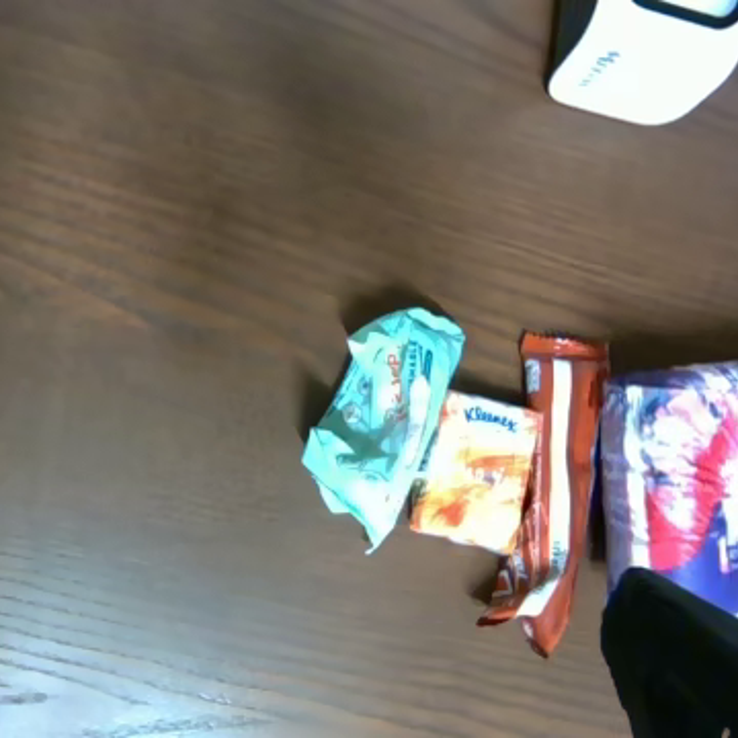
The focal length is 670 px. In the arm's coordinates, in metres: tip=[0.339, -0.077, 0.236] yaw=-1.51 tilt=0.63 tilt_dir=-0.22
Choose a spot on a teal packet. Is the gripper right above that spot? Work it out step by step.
Teal packet: pixel (367, 441)
Where the gripper would land: (183, 508)
Offset right in the image ≈ 0.083 m
Offset up in the image ≈ 0.033 m
Image right, in the arm's axes = (cos(yaw), sin(yaw)) = (cos(-1.51), sin(-1.51)) = (0.061, -0.998)
Image up, in the arm's axes = (-sin(yaw), cos(yaw)) = (0.998, 0.061)
Move = offset right · image right + offset up · image up = 0.083 · (0.061, -0.998) + 0.033 · (0.998, 0.061) = (0.038, -0.081) m
Target = tip + move = (0.339, -0.077) + (0.038, -0.081) = (0.377, -0.158) m
Distance to move = √(0.038² + (-0.081)²) = 0.089 m
Lined up (within 0.02 m)? 0.089 ≥ 0.02, so no
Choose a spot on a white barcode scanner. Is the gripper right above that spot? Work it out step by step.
White barcode scanner: pixel (644, 52)
Where the gripper would land: (183, 508)
Offset right in the image ≈ 0.227 m
Offset up in the image ≈ 0.236 m
Image right, in the arm's axes = (cos(yaw), sin(yaw)) = (cos(-1.51), sin(-1.51)) = (0.061, -0.998)
Image up, in the arm's axes = (-sin(yaw), cos(yaw)) = (0.998, 0.061)
Move = offset right · image right + offset up · image up = 0.227 · (0.061, -0.998) + 0.236 · (0.998, 0.061) = (0.249, -0.212) m
Target = tip + move = (0.339, -0.077) + (0.249, -0.212) = (0.588, -0.289) m
Distance to move = √(0.249² + (-0.212)²) = 0.327 m
Lined up (within 0.02 m)? 0.327 ≥ 0.02, so no
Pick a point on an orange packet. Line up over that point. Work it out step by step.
Orange packet: pixel (562, 359)
Where the gripper would land: (183, 508)
Offset right in the image ≈ 0.199 m
Offset up in the image ≈ 0.079 m
Image right, in the arm's axes = (cos(yaw), sin(yaw)) = (cos(-1.51), sin(-1.51)) = (0.061, -0.998)
Image up, in the arm's axes = (-sin(yaw), cos(yaw)) = (0.998, 0.061)
Move = offset right · image right + offset up · image up = 0.199 · (0.061, -0.998) + 0.079 · (0.998, 0.061) = (0.091, -0.194) m
Target = tip + move = (0.339, -0.077) + (0.091, -0.194) = (0.430, -0.271) m
Distance to move = √(0.091² + (-0.194)²) = 0.214 m
Lined up before the move (within 0.02 m)? 0.214 ≥ 0.02, so no
